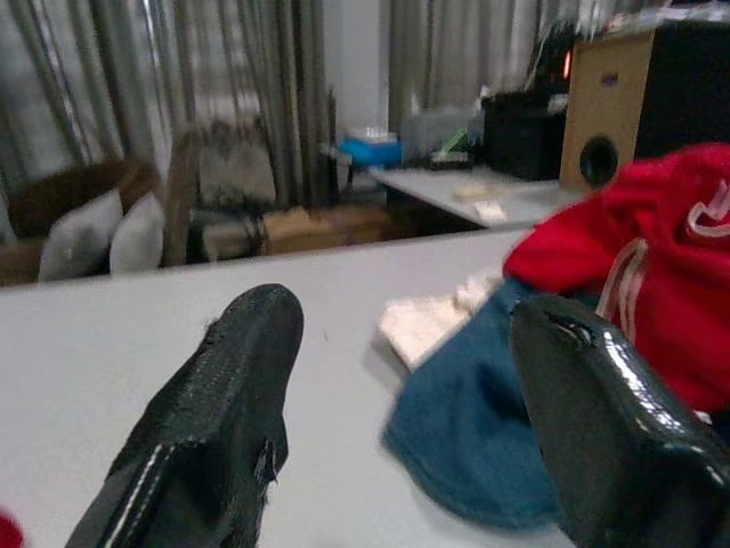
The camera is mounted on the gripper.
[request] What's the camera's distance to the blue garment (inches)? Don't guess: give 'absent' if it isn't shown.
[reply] 11.1
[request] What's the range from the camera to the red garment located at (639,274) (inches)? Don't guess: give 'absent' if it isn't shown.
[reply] 12.5
